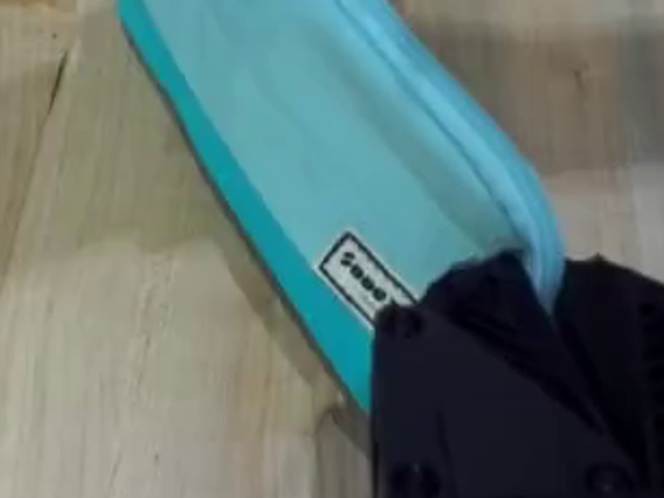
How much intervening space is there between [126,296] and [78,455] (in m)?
0.054

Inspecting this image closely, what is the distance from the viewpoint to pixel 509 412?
127 millimetres

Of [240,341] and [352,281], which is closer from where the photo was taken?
[352,281]

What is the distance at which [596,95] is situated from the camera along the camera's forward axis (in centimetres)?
32.2

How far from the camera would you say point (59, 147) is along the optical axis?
0.971 feet

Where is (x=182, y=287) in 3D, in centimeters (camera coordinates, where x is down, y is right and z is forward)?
(1.3, -5.2, 27.6)

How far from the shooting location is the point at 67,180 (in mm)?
291

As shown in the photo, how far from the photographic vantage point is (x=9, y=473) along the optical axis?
0.815 ft

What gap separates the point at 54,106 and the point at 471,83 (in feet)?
0.543

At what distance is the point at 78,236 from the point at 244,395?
0.273 ft

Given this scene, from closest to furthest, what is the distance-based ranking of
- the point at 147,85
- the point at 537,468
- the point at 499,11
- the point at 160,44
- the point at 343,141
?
1. the point at 537,468
2. the point at 343,141
3. the point at 160,44
4. the point at 147,85
5. the point at 499,11

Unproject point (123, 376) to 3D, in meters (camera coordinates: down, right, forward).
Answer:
(0.042, -0.068, 0.262)

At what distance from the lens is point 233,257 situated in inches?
11.11

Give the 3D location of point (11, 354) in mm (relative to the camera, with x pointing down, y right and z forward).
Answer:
(34, -105, 263)

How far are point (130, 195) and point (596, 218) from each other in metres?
0.176

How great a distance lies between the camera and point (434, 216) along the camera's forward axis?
20.7 cm

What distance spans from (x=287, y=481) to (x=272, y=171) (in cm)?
9.9

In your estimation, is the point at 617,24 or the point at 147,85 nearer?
the point at 147,85

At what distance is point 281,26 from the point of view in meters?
0.217

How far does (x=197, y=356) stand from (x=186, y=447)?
0.030m

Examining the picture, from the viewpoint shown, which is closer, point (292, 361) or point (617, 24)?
point (292, 361)

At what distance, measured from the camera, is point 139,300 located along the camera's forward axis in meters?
0.274

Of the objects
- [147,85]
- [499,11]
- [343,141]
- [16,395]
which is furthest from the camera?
[499,11]
